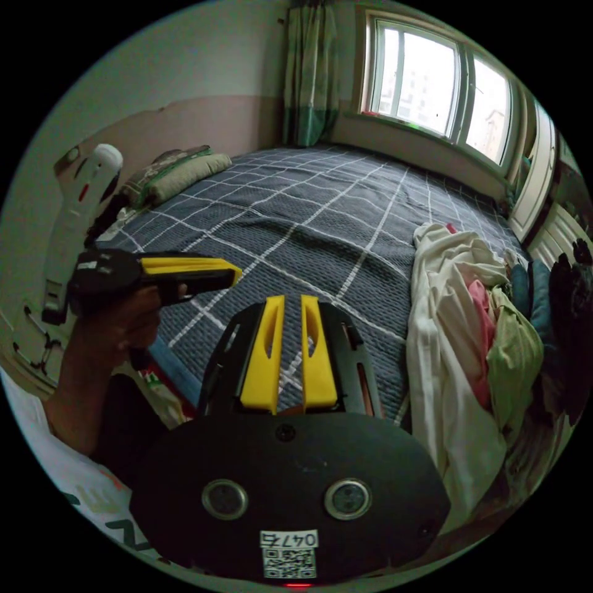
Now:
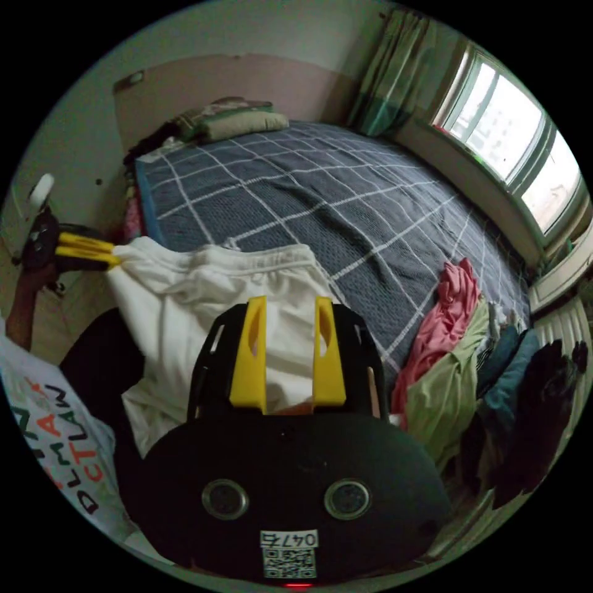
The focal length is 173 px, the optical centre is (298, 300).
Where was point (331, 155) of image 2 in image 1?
[282, 177]
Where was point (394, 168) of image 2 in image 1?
[344, 168]
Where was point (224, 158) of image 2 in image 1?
[181, 214]
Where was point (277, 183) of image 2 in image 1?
[241, 221]
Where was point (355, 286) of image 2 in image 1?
[363, 296]
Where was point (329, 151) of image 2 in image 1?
[279, 174]
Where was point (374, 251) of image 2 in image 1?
[365, 254]
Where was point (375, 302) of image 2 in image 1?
[387, 304]
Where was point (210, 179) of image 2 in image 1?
[173, 239]
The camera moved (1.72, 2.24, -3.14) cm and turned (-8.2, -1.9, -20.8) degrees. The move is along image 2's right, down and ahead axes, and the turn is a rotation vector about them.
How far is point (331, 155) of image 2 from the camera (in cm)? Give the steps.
Same point in image 1: (282, 177)
Lens distortion: too large to triangulate
Depth by eye ≈ 59.1 cm
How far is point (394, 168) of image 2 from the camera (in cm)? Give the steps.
Same point in image 1: (344, 168)
Lens distortion: too large to triangulate
Depth by eye ≈ 69.9 cm
